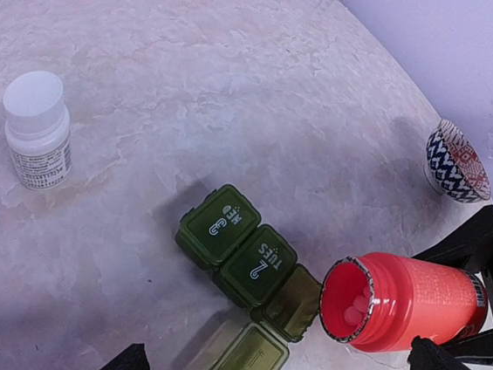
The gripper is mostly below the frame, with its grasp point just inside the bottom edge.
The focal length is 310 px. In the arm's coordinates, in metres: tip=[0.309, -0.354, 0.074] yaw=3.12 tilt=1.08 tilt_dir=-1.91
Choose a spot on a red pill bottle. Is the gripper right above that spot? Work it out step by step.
Red pill bottle: pixel (382, 300)
Spot straight below the gripper: (225, 366)
Error right in the image ≈ 0.049 m
Error up in the image ≈ 0.024 m
Image right, in the arm's axes = (cos(yaw), sin(yaw)) = (cos(3.12), sin(3.12)) = (-1.000, 0.022)
Image up, in the arm's axes = (-sin(yaw), cos(yaw)) = (-0.022, -1.000)
Move = error right × image right + error up × image up = 0.049 × (-1.000, 0.022) + 0.024 × (-0.022, -1.000) = (-0.050, -0.023) m
Target = tip + move = (0.309, -0.354) + (-0.050, -0.023) = (0.259, -0.377) m
Length of the move = √((-0.050)² + (-0.023)²) = 0.055 m
Lined up (within 0.02 m)? 0.055 ≥ 0.02, so no
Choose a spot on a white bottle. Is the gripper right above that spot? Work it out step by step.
White bottle: pixel (37, 124)
Spot straight below the gripper: (225, 366)
Error right in the image ≈ -0.106 m
Error up in the image ≈ 0.076 m
Image right, in the arm's axes = (cos(yaw), sin(yaw)) = (cos(3.12), sin(3.12)) = (-1.000, 0.022)
Image up, in the arm's axes = (-sin(yaw), cos(yaw)) = (-0.022, -1.000)
Move = error right × image right + error up × image up = -0.106 × (-1.000, 0.022) + 0.076 × (-0.022, -1.000) = (0.104, -0.078) m
Target = tip + move = (0.309, -0.354) + (0.104, -0.078) = (0.413, -0.432) m
Length of the move = √(0.104² + (-0.078)²) = 0.130 m
Lined up (within 0.02 m)? 0.130 ≥ 0.02, so no
